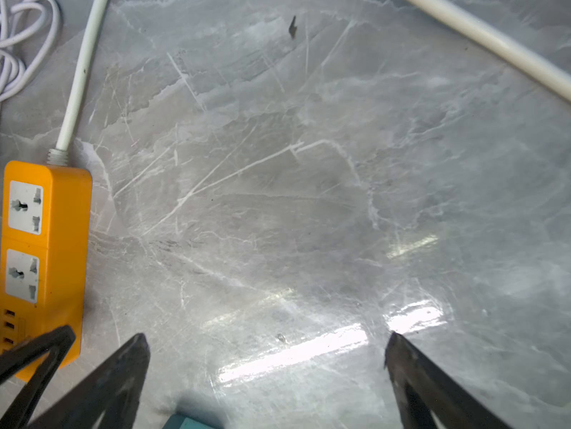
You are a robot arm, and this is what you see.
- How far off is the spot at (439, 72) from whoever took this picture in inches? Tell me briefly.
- Maybe 5.5 inches.
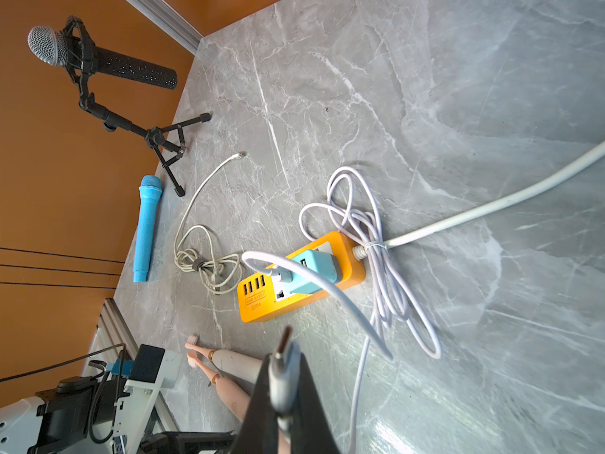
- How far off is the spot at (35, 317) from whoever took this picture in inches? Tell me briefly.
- Maybe 22.8 inches.
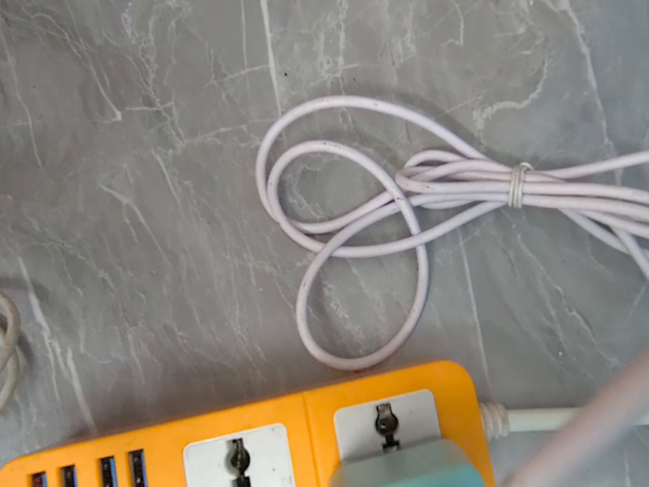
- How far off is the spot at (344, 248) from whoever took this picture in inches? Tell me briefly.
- Maybe 8.0 inches.
